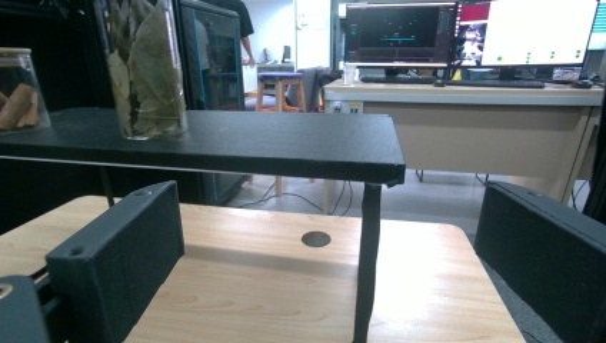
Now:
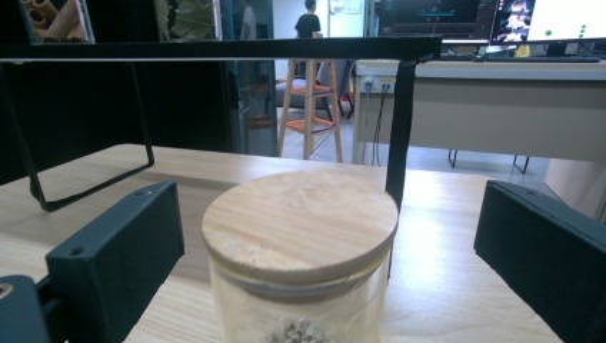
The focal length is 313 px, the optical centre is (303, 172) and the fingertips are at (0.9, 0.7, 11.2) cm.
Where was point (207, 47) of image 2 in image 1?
[174, 158]
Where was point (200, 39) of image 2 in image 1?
[165, 135]
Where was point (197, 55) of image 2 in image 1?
[163, 164]
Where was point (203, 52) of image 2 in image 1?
[170, 162]
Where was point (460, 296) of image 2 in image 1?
out of view
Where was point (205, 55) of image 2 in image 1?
[171, 165]
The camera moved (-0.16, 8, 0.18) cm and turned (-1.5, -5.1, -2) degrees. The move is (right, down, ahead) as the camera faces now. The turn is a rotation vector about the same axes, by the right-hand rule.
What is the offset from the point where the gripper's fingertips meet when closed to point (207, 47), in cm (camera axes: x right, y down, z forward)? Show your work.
Same point in image 1: (174, 158)
Lens distortion: small
Corrected for the turn = (174, 158) rotated by (1.5, 5.1, 2) degrees = (206, 146)
Shift in y = 146 − 47 = 99 px
Pixels from centre = 146 − 172 = -26 px
Depth = (focal length × move down − pixels from centre × move ahead) / shift = (313 × 8 − (-26) × 0.18) / 99 = (2504 − (-4.68)) / 99 = 2508.68 / 99 = 25.3 cm
Right of the camera = (x − centre x) × depth / focal length = (207 − 303) × 25.3 / 313 = -7.8 cm
Down from the camera = (y − centre y) × depth / focal length = (47 − 172) × 25.3 / 313 = -10.1 cm
Offset = (right, down, depth) − fingertips = (-7.8, -10.1, 25.3) − (0.9, 0.7, 11.2) = (-8.7, -10.8, 14.1) cm
Would closing now pinch that exact spot? no
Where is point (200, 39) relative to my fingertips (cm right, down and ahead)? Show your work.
Same point in image 1: (165, 135)
Lens distortion: small
Corrected for the turn = (165, 135) rotated by (1.5, 5.1, 2) degrees = (198, 124)
Shift in y = 124 − 39 = 85 px
Pixels from centre = 124 − 172 = -48 px
Depth = (focal length × move down − pixels from centre × move ahead) / shift = (313 × 8 − (-48) × 0.18) / 85 = (2504 − (-8.64)) / 85 = 2512.64 / 85 = 29.6 cm
Right of the camera = (x − centre x) × depth / focal length = (200 − 303) × 29.6 / 313 = -9.7 cm
Down from the camera = (y − centre y) × depth / focal length = (39 − 172) × 29.6 / 313 = -12.6 cm
Offset = (right, down, depth) − fingertips = (-9.7, -12.6, 29.6) − (0.9, 0.7, 11.2) = (-10.6, -13.3, 18.4) cm
Would closing now pinch that exact spot? no
